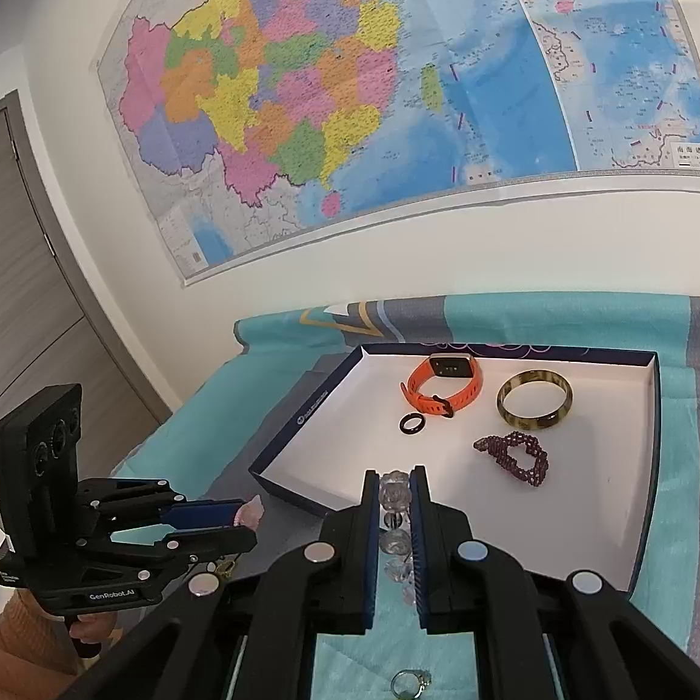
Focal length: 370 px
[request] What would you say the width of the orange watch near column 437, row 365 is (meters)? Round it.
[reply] around 0.07 m
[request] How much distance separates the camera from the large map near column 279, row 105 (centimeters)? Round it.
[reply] around 33 cm
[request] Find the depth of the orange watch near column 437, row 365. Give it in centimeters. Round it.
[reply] around 34 cm
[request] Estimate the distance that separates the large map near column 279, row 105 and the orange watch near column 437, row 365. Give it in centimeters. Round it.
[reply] around 36 cm
